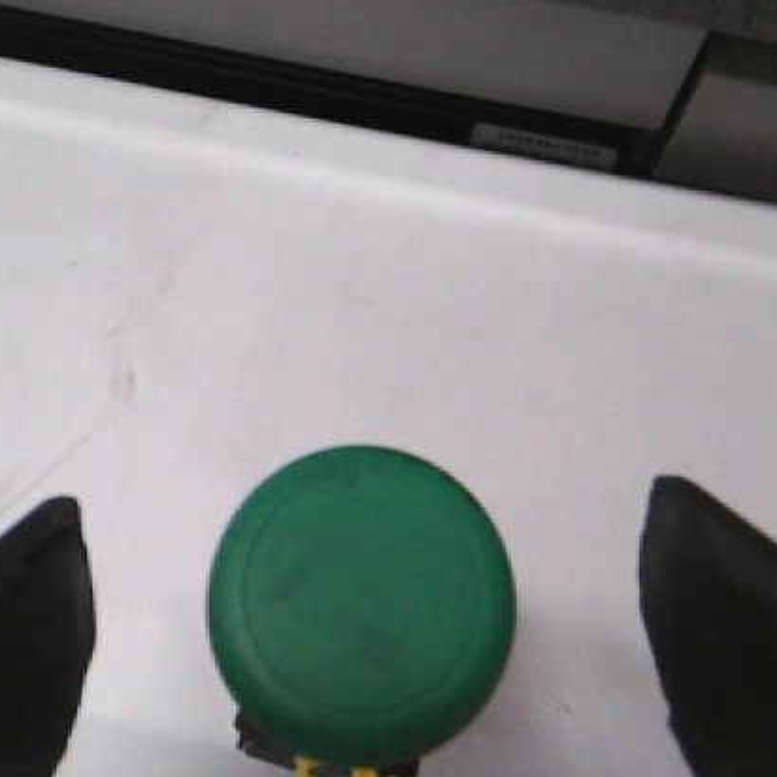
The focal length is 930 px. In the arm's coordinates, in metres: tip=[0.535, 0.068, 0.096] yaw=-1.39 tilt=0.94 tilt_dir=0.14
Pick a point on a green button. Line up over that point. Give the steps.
Green button: at (361, 595)
Going straight down, the gripper lands at: (381, 559)
Gap right in the image ≈ -0.003 m
Gap up in the image ≈ -0.005 m
Image right, in the arm's axes = (cos(yaw), sin(yaw)) = (cos(-1.39), sin(-1.39)) = (0.180, -0.984)
Image up, in the arm's axes = (-sin(yaw), cos(yaw)) = (0.984, 0.180)
Move = gap right * image right + gap up * image up = -0.003 * (0.180, -0.984) + (-0.005) * (0.984, 0.180) = (-0.005, 0.002) m
Goal = tip + move = (0.535, 0.068) + (-0.005, 0.002) = (0.530, 0.070) m
Distance to move = sqrt((-0.005)^2 + 0.002^2) = 0.005 m
Lined up to begin with (within 0.02 m)? 0.005 < 0.02, so yes
